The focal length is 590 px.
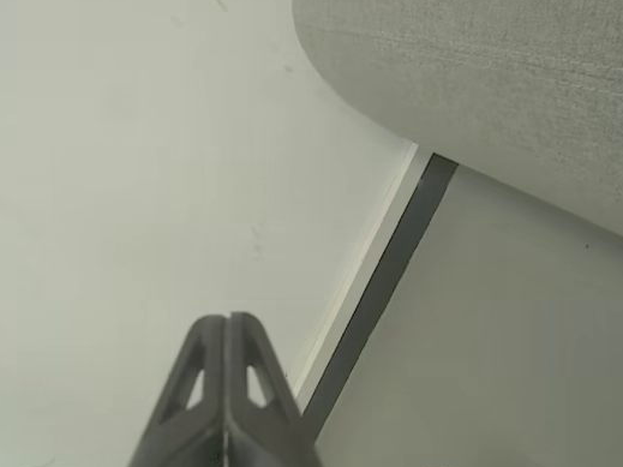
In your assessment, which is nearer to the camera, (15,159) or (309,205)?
(15,159)

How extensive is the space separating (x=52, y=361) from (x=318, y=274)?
327 mm

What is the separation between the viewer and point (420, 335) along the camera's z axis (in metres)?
0.694

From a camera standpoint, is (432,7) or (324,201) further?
(324,201)

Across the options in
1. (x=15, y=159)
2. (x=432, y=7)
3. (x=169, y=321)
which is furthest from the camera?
(x=169, y=321)

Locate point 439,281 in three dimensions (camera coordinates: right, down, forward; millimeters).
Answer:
(148, 57, 701)

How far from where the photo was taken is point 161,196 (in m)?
0.615

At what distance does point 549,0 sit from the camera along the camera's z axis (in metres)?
0.238

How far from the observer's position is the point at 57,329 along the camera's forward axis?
0.613 meters

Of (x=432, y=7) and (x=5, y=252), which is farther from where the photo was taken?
(x=5, y=252)

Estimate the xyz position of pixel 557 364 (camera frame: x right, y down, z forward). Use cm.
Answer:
(22.0, 11.8, 54.0)

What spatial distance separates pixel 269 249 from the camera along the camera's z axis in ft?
2.237

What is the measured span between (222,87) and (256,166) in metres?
0.088

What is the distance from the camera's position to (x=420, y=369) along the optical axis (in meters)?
0.674

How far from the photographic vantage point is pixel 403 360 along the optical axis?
27.66 inches

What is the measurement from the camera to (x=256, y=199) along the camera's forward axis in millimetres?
657

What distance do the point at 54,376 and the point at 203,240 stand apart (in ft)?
0.757

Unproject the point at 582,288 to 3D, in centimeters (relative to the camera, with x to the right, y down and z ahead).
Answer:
(23.8, 5.0, 54.2)

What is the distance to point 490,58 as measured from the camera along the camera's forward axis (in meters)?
0.275

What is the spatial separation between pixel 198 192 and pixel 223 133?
0.216 ft

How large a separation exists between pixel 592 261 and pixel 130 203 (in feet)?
1.445

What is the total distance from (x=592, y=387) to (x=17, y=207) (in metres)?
0.552

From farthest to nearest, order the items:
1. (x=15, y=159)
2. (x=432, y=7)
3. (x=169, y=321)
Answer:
(x=169, y=321) → (x=15, y=159) → (x=432, y=7)
